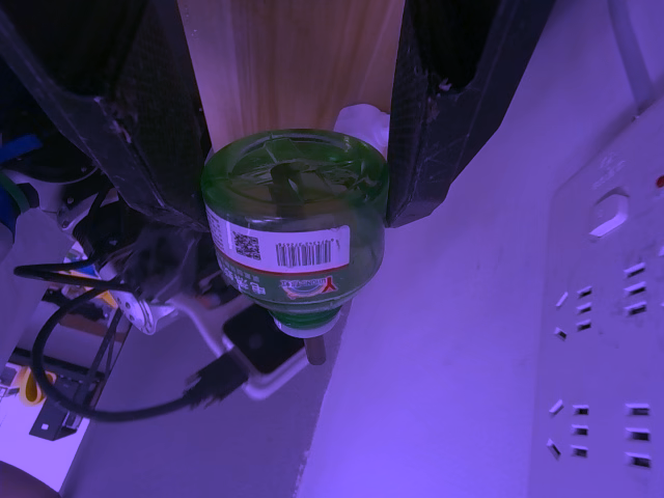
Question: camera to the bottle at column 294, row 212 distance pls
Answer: 8.5 centimetres

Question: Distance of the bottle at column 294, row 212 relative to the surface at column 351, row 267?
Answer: 2.0 centimetres

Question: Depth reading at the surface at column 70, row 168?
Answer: 31.8 centimetres

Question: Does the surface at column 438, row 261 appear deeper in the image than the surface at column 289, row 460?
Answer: nope

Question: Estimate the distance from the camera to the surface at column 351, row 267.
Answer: 9.6 centimetres

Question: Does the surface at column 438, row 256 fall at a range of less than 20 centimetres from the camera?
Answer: nope

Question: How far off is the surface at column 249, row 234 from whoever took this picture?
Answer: 8.7 centimetres

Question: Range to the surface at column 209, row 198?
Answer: 9.0 centimetres

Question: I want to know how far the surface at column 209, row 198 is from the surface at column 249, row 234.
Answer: 1.3 centimetres

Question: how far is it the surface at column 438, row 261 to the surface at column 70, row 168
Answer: 31.5 centimetres

